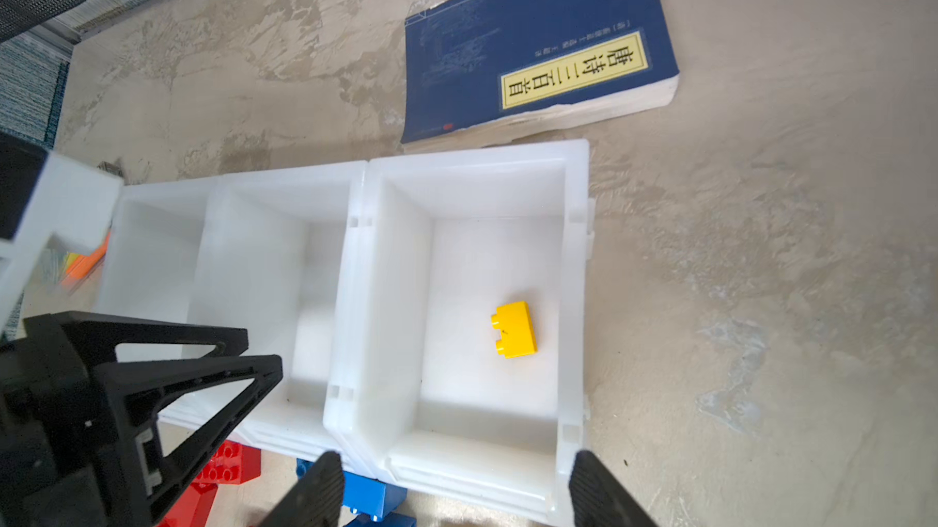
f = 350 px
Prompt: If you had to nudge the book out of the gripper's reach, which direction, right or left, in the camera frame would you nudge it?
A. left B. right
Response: B

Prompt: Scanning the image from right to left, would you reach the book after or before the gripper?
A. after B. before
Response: B

